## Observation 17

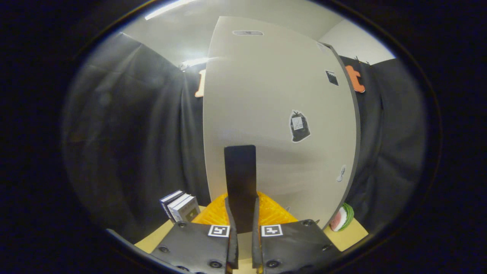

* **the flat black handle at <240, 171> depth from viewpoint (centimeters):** 12.2
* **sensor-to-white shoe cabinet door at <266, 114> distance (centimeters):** 15.7
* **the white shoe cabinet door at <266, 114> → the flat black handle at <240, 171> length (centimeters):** 8.9
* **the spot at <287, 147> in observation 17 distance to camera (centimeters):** 16.7
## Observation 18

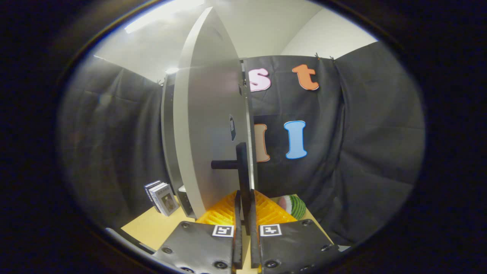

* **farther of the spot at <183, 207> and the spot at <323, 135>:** spot at <323, 135>
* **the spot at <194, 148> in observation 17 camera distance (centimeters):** 79.5
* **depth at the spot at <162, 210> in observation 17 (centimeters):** 56.2
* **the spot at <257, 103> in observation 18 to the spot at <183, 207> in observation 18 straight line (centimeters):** 83.2
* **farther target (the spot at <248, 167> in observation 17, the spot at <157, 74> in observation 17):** spot at <157, 74> in observation 17
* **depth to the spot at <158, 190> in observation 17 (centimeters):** 59.5
